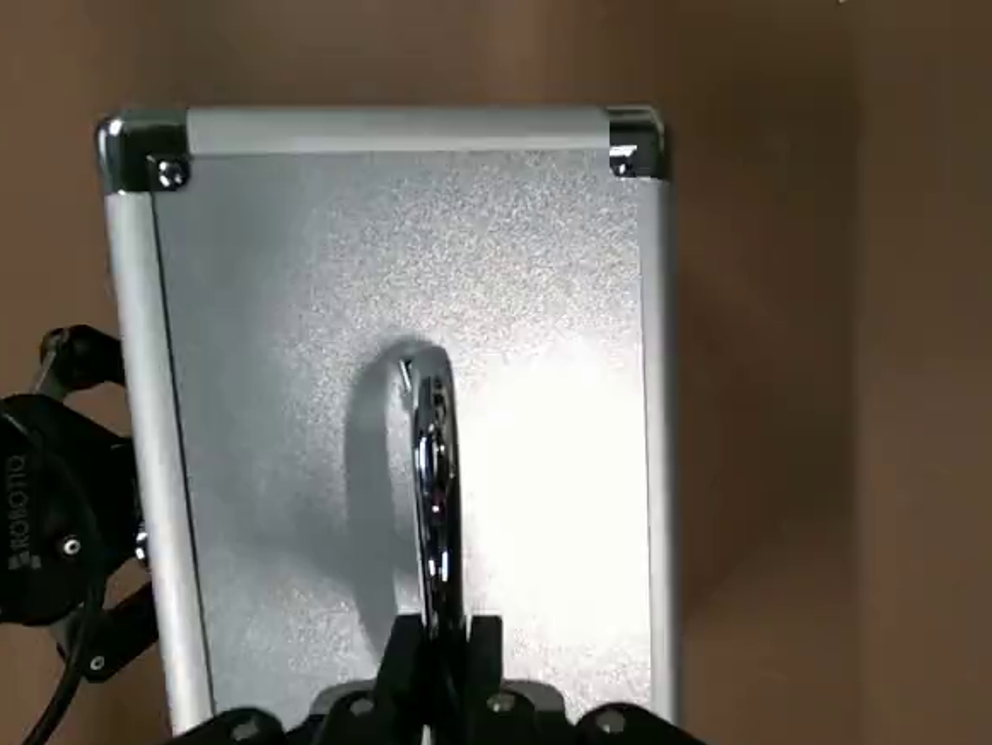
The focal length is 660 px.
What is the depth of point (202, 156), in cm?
15.2
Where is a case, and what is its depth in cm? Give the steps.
Location: (294, 246)
Edge pixels: (133, 421), (670, 406)
Apparent span = √((670 − 133)² + (421 − 406)²) = 537 px
Real span ≈ 13.8 cm
Depth = focal length × real span ÷ apparent span = 660 × 13.8 ÷ 537 = 17.0 cm
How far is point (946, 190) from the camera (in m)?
0.300
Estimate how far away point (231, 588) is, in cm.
17.2
